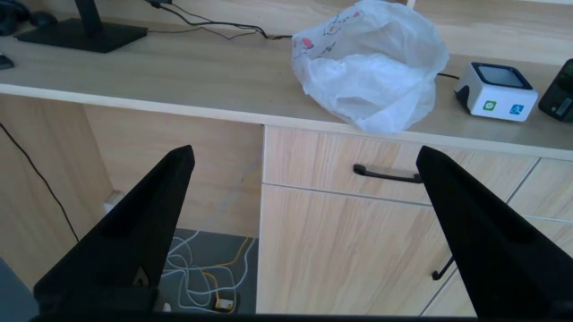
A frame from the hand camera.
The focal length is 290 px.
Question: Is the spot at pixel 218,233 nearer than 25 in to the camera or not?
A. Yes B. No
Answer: B

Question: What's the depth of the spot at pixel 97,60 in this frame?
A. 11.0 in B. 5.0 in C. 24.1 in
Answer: C

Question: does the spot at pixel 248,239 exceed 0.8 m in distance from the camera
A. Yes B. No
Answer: A

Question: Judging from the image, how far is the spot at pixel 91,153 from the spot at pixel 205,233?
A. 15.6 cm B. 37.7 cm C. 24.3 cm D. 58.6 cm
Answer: D

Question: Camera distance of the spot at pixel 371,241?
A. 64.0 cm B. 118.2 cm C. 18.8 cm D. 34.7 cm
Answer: A

